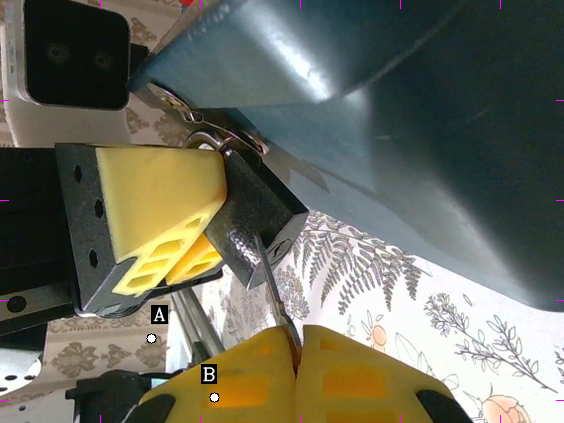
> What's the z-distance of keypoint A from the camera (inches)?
29.0 inches
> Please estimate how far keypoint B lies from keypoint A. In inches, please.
29.0 inches
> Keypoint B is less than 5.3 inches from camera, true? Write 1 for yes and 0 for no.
1
